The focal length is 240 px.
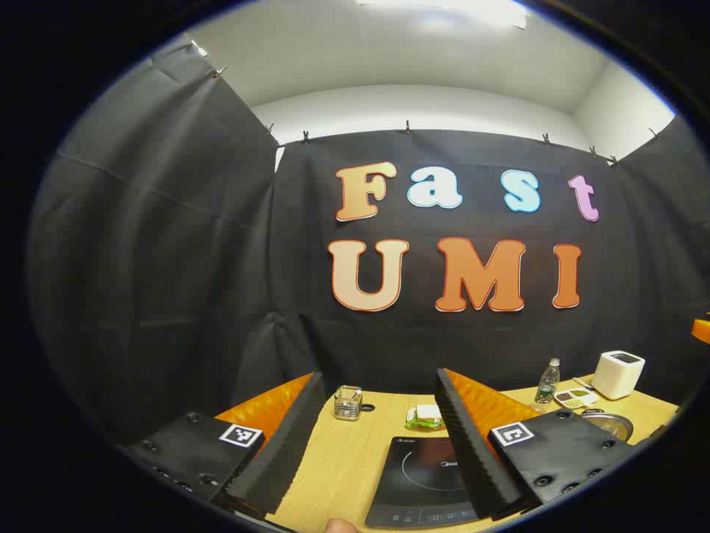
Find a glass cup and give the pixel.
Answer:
(347,402)

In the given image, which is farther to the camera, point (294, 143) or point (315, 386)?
point (294, 143)

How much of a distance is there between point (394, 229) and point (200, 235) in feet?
2.283

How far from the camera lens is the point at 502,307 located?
0.714m

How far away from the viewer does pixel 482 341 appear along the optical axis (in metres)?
0.714

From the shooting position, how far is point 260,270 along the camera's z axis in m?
0.879

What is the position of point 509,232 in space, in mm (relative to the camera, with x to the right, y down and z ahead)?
(590, -151, 753)

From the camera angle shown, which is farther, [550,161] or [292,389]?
[550,161]

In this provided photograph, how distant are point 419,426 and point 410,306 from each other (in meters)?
0.469

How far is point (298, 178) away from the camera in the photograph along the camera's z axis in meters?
1.045

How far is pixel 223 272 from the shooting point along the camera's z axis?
2.280ft

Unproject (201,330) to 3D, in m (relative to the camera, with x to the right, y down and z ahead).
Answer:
(-0.459, 0.210, 0.562)

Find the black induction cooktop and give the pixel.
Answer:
(421, 477)

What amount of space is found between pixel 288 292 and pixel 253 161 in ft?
2.259

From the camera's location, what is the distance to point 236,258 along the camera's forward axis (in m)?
0.763

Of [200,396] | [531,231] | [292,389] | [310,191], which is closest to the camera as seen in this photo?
[292,389]

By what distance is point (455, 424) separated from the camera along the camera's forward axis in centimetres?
7.8

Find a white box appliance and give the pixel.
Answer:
(617, 374)

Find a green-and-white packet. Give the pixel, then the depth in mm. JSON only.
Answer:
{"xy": [426, 417], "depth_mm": 496}

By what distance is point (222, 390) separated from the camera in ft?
1.834

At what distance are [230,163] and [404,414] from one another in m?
1.194
